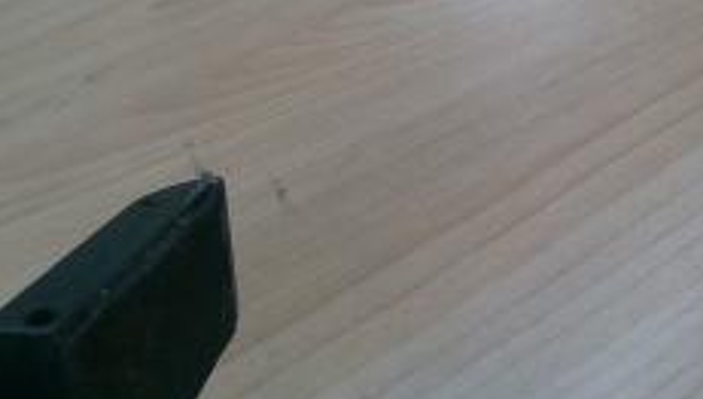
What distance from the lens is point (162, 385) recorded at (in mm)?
81

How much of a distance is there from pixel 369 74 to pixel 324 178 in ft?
0.15

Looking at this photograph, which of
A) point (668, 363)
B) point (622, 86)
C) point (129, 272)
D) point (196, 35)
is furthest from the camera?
point (196, 35)

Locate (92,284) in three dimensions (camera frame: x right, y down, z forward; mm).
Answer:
(-26, 8, 71)

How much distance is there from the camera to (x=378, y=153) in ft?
0.70

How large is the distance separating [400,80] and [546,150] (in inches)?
2.32

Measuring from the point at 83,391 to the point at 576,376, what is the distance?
0.412ft

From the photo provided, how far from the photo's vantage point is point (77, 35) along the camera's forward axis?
0.28m

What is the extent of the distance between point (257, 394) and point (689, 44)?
0.578 ft

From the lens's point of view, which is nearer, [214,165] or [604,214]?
[604,214]

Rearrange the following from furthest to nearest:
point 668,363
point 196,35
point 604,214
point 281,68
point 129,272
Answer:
point 196,35 > point 281,68 > point 604,214 > point 668,363 > point 129,272

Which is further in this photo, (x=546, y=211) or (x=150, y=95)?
(x=150, y=95)

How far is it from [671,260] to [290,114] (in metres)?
0.13

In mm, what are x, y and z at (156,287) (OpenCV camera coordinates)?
(-21, 10, 78)

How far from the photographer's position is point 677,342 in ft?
0.52

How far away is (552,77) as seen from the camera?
0.22 metres

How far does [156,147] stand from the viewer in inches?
9.28

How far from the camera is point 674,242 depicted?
0.17 meters

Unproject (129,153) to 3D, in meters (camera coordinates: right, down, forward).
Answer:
(-0.074, -0.016, 0.237)

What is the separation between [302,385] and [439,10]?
0.476 feet

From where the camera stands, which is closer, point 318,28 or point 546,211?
point 546,211

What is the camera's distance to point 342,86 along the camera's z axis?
234 mm

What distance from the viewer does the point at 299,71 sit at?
0.795 ft
